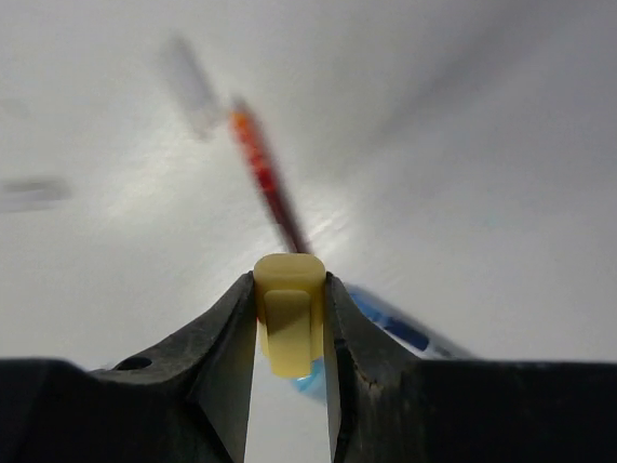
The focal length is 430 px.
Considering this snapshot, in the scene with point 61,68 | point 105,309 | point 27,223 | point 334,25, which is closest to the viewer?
point 334,25

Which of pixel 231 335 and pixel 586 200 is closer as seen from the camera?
pixel 231 335

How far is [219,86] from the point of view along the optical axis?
195mm

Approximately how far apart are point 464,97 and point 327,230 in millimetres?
90

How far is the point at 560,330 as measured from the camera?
23.5 centimetres

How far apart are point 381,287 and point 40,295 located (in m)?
0.211

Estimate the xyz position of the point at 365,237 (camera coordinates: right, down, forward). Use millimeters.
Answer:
(30, 3, 222)

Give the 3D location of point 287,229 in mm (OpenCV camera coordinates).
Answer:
(-11, -1, 218)

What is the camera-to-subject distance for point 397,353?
82 millimetres

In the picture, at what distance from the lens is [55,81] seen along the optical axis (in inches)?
7.96

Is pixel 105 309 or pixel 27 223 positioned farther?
pixel 105 309

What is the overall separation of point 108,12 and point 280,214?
119 mm

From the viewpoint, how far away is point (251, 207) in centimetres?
22.1

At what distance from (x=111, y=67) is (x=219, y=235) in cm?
9.6

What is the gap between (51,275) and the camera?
25.5cm

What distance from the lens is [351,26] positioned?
0.586 feet

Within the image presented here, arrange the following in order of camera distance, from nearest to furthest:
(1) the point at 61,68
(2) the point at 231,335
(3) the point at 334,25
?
(2) the point at 231,335
(3) the point at 334,25
(1) the point at 61,68

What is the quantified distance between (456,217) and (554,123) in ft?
0.195

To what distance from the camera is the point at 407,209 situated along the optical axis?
0.213 metres

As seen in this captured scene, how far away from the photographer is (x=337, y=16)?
178mm

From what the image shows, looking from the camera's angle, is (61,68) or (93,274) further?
(93,274)

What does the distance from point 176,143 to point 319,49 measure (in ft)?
0.271

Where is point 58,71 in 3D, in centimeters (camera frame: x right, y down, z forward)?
(-11.9, -7.6, 20.0)
